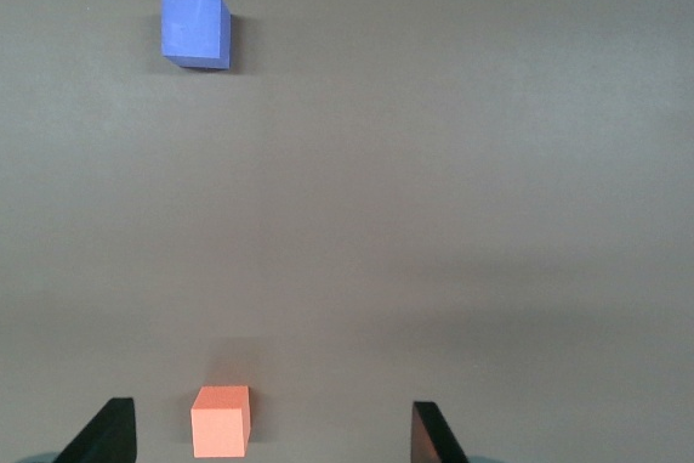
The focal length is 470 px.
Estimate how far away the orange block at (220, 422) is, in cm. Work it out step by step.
True span: about 8.2 cm
Endpoints: (220, 387), (220, 457)
Span in the image = 457 - 387 = 70 px
Depth = focal length * true span / span in the image = 470 * 8.2 / 70 = 55.1 cm
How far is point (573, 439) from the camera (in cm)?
62.3
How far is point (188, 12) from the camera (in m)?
0.47
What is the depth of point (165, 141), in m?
0.55
